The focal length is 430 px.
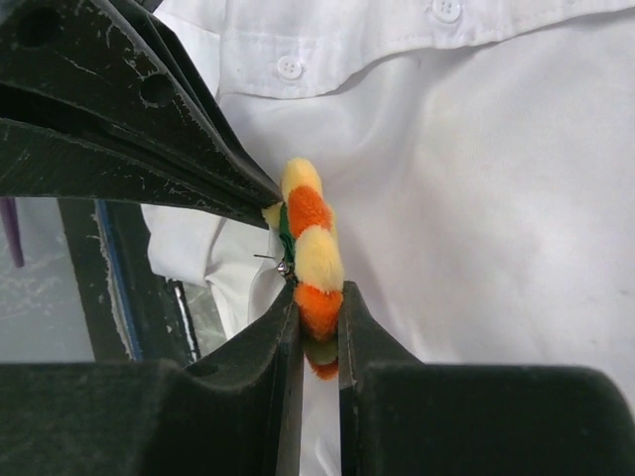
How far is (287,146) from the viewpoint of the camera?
0.186 metres

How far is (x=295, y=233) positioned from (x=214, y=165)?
0.032 m

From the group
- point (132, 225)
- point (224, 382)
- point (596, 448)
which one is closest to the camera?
point (596, 448)

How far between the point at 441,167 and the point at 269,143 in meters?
0.074

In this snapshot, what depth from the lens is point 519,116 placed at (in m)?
0.161

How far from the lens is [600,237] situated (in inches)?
5.81

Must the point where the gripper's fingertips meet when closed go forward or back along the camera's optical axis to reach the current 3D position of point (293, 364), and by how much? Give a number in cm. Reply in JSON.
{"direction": "back", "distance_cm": 5.7}

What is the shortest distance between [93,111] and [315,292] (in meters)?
0.066

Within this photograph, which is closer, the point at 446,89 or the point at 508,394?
the point at 508,394

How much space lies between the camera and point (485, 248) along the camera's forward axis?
17.1 cm

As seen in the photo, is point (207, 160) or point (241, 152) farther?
point (241, 152)

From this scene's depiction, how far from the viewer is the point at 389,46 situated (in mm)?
173

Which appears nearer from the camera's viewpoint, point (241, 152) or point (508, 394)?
point (508, 394)

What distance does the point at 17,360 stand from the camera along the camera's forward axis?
1.424 feet

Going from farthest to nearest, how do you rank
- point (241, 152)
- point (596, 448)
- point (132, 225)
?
point (132, 225), point (241, 152), point (596, 448)

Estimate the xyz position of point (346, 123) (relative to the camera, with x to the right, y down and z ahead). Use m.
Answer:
(0.013, -0.052, 0.195)

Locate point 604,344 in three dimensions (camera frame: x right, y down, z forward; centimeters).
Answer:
(10.4, 3.8, 14.9)

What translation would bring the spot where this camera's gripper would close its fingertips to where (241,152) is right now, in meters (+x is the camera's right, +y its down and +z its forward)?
(-0.031, -0.050, 0.013)

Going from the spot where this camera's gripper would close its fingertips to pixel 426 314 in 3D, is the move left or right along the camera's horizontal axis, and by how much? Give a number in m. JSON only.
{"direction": "right", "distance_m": 0.045}

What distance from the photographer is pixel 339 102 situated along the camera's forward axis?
0.198 m

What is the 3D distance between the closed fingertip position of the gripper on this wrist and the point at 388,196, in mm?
65

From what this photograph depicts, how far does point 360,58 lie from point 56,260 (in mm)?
320

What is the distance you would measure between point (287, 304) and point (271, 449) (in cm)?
4.9

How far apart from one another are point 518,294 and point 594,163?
56 millimetres

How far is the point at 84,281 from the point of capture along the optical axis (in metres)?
0.348

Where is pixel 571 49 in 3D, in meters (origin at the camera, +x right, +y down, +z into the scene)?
(0.092, -0.068, 0.148)

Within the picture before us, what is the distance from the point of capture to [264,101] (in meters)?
0.198
